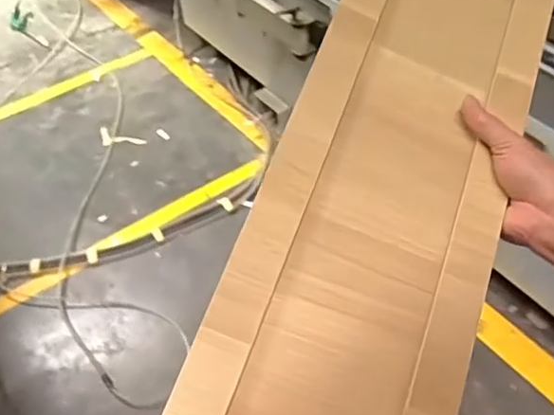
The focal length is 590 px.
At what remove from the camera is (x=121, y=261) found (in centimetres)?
176.3

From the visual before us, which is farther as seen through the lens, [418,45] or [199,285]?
[199,285]

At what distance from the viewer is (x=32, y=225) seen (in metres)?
2.01

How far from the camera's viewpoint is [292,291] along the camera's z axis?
1.399 ft

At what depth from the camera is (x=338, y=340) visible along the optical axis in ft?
1.37

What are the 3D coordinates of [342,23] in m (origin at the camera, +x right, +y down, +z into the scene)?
(0.059, -0.156, 0.515)

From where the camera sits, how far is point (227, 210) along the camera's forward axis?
72.79 inches

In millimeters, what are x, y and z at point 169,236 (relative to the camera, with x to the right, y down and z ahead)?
(-318, 96, 1798)

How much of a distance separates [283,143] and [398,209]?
0.11 meters

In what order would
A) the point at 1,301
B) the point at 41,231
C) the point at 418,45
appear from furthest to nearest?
1. the point at 41,231
2. the point at 1,301
3. the point at 418,45

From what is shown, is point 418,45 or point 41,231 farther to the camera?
point 41,231

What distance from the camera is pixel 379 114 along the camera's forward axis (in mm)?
503

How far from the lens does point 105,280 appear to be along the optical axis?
1.74 meters

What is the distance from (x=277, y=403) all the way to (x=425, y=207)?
198 mm

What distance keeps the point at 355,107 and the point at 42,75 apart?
2333 millimetres

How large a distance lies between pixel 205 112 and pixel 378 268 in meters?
1.90

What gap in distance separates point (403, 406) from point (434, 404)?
0.02 meters

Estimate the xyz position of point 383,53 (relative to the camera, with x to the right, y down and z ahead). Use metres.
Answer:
(0.096, -0.133, 0.522)

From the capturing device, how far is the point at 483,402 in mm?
1357

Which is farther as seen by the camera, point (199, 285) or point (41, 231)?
point (41, 231)

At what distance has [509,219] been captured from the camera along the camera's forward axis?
468 mm

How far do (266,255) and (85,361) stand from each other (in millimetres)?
1288

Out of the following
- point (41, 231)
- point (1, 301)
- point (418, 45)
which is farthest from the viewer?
point (41, 231)
